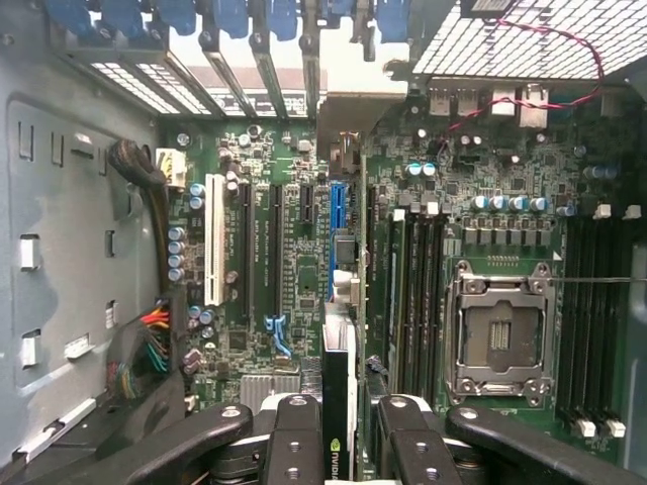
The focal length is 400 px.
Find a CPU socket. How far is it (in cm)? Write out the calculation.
Position in the image: (499, 317)
Edges: (496, 395), (502, 275)
Span in pixels = sqrt((502 - 496)^2 + (395 - 275)^2) = 120 px
True span: about 8.4 cm
Distance = focal length * true span / span in pixels = 400 * 8.4 / 120 = 28.0 cm
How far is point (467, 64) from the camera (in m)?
0.215
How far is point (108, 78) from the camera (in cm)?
19.0
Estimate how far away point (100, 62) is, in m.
0.170
